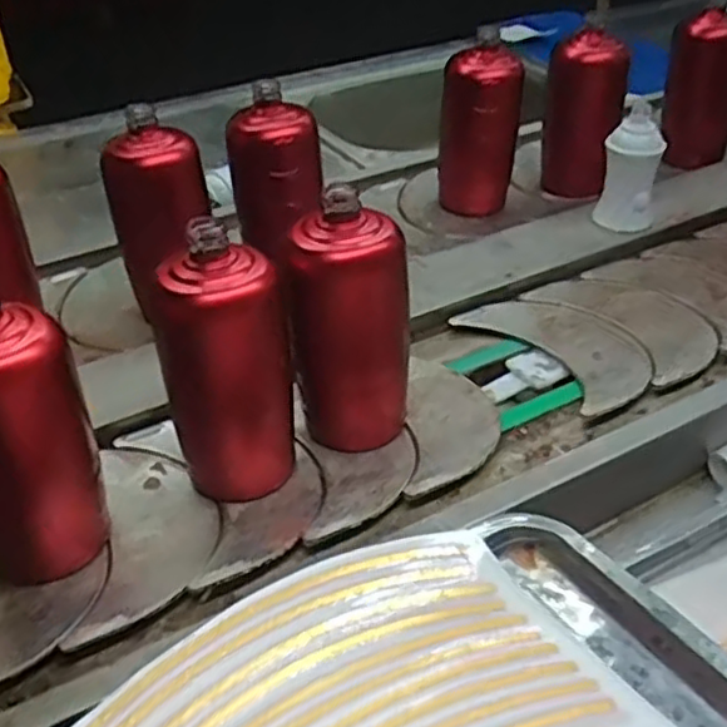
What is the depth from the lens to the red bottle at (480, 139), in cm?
87.7
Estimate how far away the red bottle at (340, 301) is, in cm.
56.9
